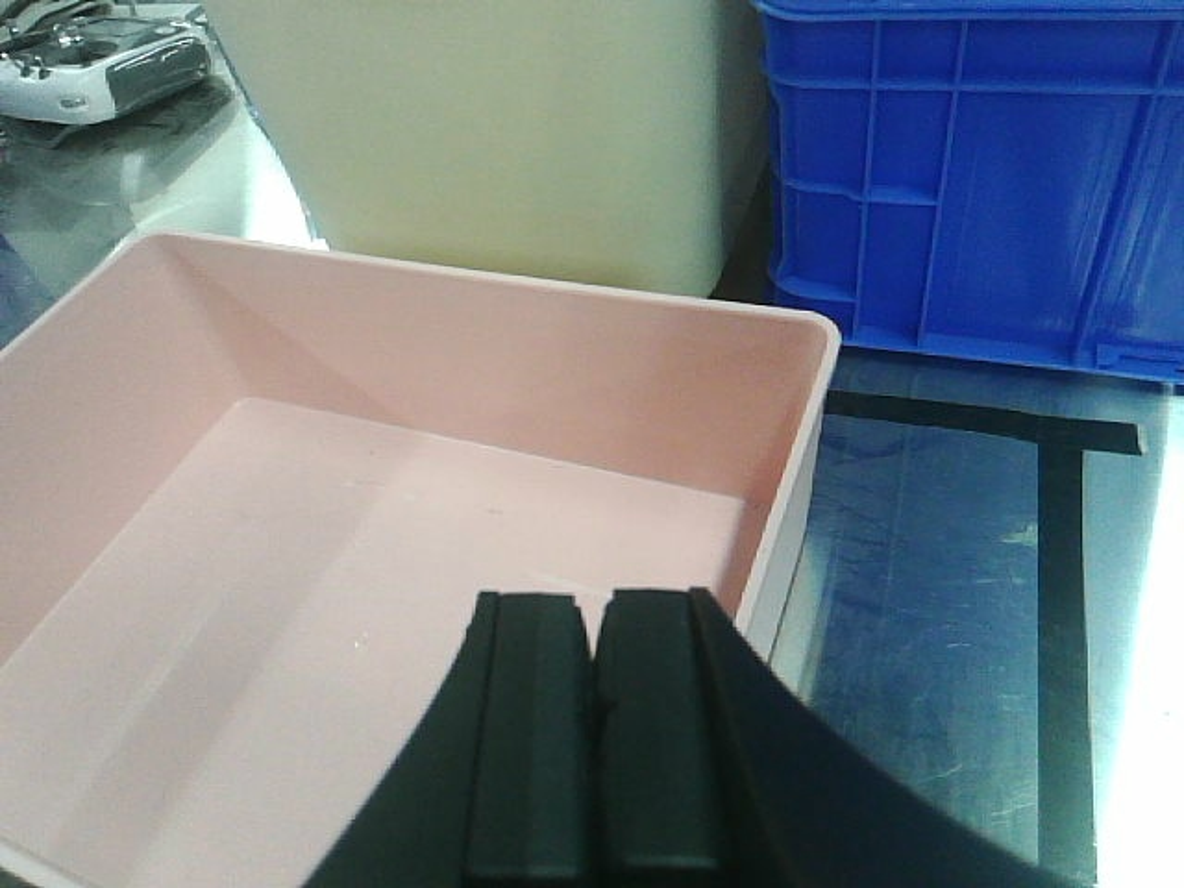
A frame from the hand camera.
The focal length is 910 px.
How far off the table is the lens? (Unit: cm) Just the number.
31.0
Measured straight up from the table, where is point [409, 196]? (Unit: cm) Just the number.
9.0
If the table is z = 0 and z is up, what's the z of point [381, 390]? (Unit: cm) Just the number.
3.1
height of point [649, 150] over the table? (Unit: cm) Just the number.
11.6
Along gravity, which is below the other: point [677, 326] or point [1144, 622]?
point [1144, 622]
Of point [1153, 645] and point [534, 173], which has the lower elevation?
point [1153, 645]
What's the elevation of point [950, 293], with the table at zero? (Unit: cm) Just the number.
4.2
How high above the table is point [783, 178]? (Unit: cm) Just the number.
9.4
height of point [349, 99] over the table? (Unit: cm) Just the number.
13.9
